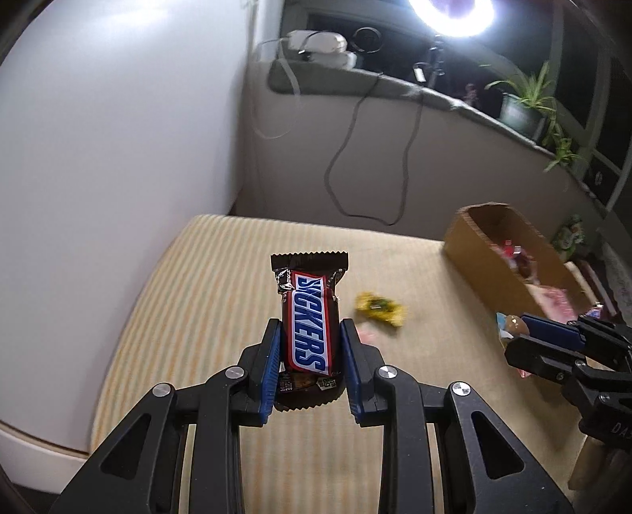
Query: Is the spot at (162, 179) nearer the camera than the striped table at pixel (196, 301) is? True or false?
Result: false
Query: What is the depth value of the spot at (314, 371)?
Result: 0.098 m
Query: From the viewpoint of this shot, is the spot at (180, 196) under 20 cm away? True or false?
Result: false
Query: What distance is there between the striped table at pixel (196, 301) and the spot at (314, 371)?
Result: 0.143 m
